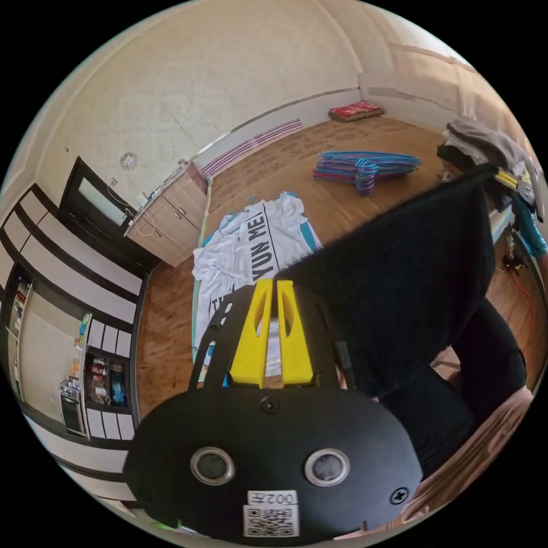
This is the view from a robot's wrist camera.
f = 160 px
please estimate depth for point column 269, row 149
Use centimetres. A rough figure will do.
Close to 141 cm.
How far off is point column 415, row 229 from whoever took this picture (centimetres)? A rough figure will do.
Maybe 37 cm.
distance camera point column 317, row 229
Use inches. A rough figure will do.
About 23 in.
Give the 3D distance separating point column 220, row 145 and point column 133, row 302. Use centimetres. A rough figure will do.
They're about 272 cm apart.
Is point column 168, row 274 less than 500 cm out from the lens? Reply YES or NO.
YES.
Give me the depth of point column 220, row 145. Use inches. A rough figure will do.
Approximately 57 in.
